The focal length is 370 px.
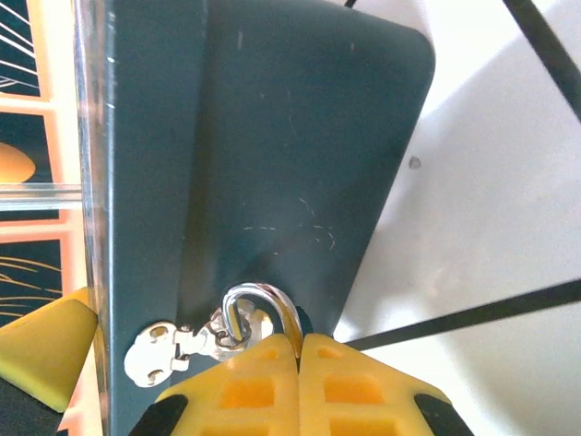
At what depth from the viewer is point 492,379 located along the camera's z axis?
0.082 meters

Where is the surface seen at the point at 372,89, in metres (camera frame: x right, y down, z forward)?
(0.018, -0.029, 0.082)

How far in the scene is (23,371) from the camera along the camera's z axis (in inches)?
4.66

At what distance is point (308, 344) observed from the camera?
83mm

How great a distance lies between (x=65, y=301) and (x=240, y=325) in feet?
0.288

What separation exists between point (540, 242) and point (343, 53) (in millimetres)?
55

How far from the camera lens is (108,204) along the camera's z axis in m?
0.068

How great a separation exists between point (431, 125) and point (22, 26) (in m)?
0.535

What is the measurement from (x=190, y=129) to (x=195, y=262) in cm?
3.1

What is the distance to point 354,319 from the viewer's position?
122 mm

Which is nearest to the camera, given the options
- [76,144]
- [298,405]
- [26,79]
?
[298,405]

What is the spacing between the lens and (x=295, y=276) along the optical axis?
103 mm

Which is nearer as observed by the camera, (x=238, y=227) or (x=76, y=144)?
(x=238, y=227)

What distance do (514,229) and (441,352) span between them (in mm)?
38

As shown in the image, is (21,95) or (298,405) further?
(21,95)

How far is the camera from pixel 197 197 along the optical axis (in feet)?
0.246

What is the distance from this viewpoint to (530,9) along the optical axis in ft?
0.234

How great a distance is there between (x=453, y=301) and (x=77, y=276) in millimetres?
783

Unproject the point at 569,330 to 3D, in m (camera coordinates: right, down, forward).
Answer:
(0.053, 0.021, 0.068)

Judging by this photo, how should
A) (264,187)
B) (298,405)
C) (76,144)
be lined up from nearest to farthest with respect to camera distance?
(298,405), (264,187), (76,144)

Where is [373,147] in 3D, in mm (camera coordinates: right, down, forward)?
(21, -18, 91)

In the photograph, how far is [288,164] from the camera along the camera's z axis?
0.082 m

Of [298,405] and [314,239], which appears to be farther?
[314,239]
